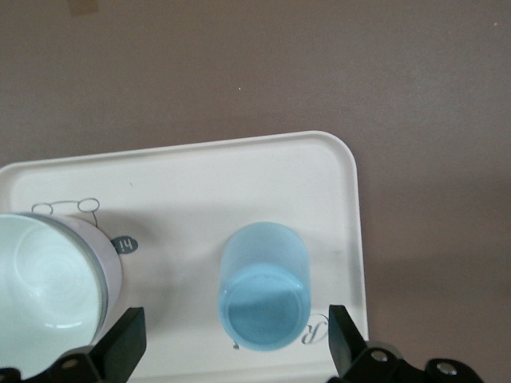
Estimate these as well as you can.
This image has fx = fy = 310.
For alignment with the light blue cup, would you move the gripper left or right?
Hmm, right.

Lateral shift needed to align the end effector with the tray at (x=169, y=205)? No need to be exact.
Maybe 0.06 metres left.

Up-down offset from the TCP line to the tray, per the wrist camera? No need to be exact.
A correction of 0.04 metres up.

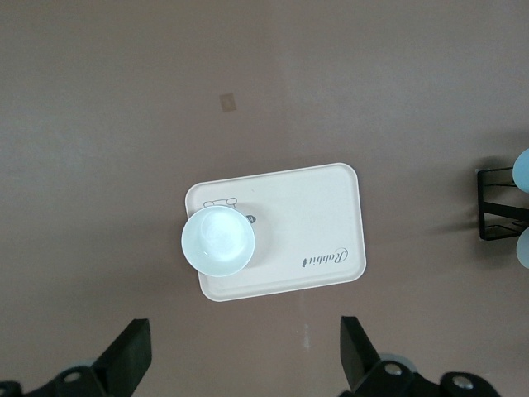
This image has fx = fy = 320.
For alignment with the tray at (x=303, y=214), would you move the gripper left or right?
Hmm, right.

Lateral shift needed to align the end effector with the light blue cup at (x=217, y=235)? No need to be exact.
Maybe 0.08 metres left.

